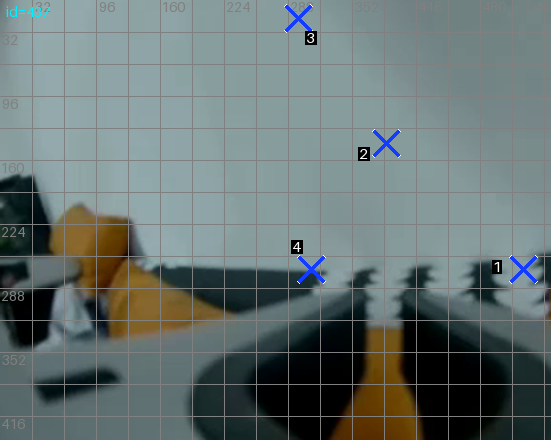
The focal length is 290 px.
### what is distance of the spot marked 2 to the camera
0.270m

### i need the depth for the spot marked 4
0.394m

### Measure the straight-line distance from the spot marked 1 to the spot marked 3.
0.357m

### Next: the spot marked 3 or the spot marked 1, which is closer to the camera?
the spot marked 1

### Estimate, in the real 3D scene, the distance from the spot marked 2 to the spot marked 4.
0.200m

